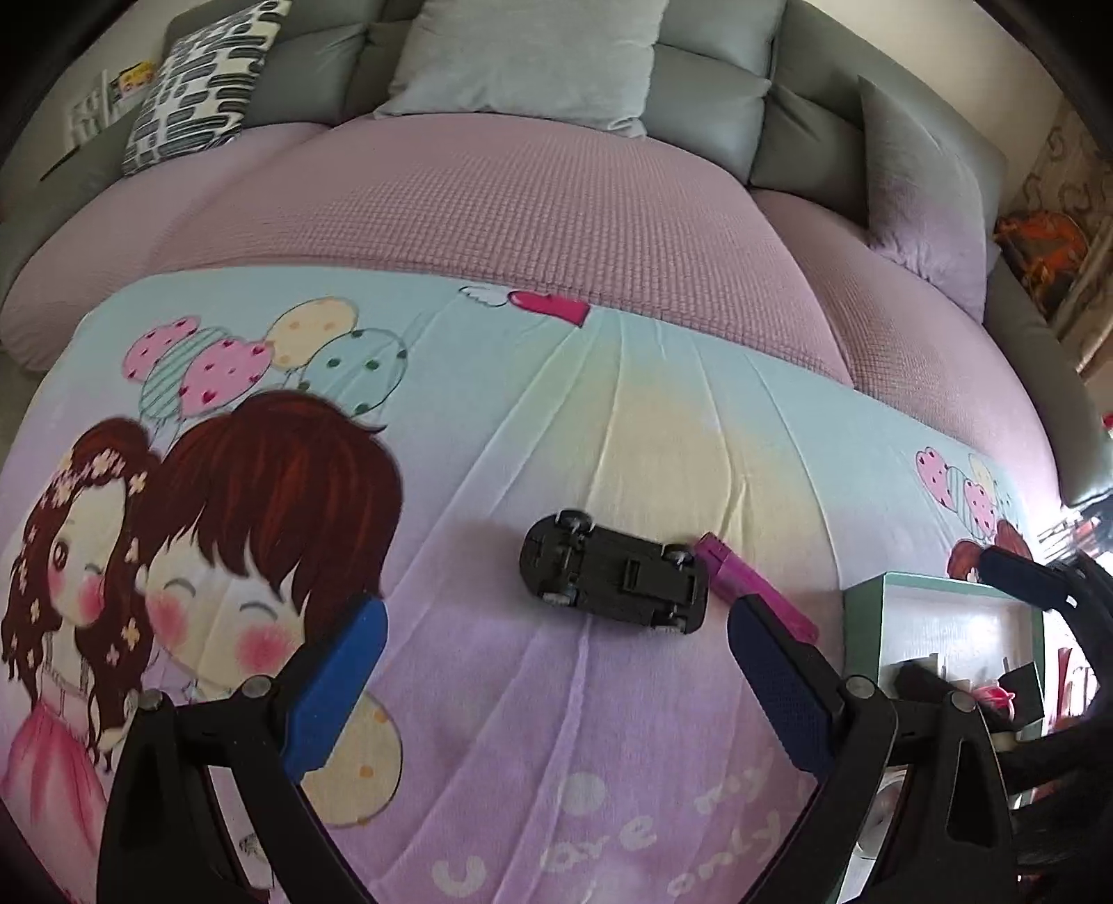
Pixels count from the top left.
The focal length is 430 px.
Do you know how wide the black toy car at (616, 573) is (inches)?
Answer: Just about 1.3 in.
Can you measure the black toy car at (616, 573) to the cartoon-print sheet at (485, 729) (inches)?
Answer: 3.0 in
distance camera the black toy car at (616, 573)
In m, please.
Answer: About 0.154 m from the camera.
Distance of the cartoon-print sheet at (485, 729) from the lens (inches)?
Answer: Approximately 5.5 in.
